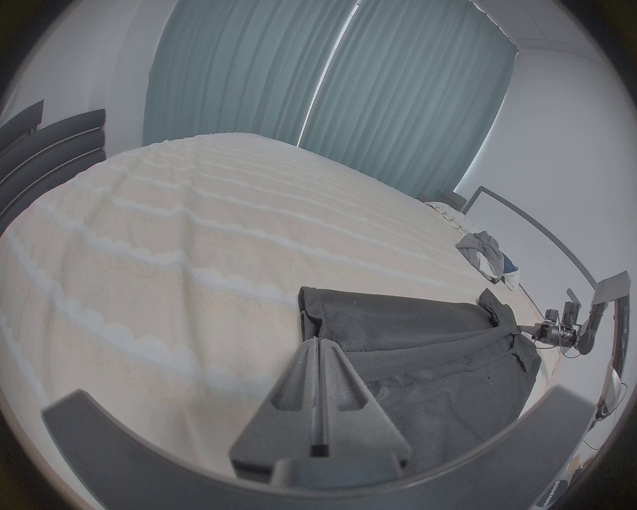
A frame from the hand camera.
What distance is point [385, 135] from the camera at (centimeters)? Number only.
122.4
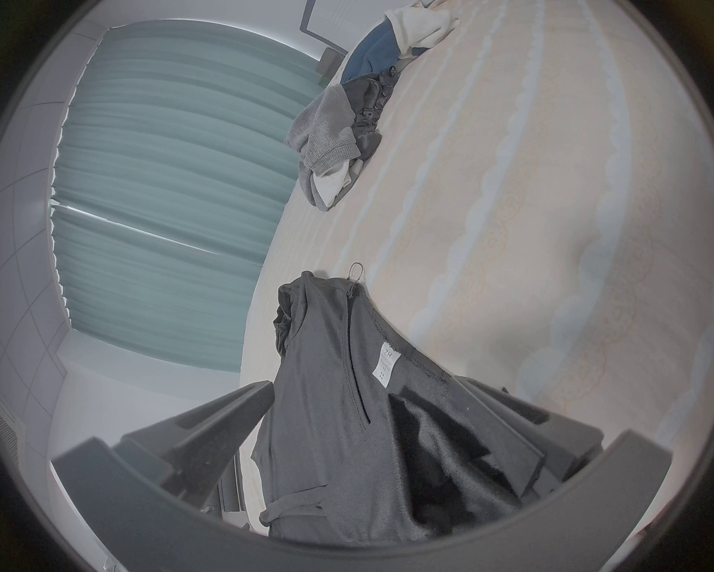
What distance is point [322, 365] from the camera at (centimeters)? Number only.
22.3
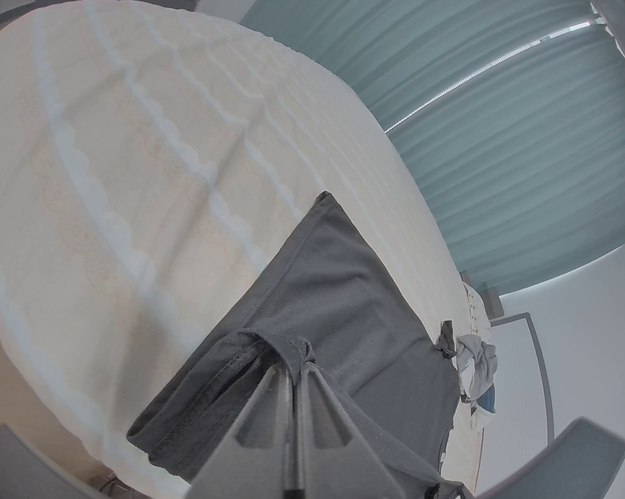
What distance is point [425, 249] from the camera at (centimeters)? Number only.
61.4
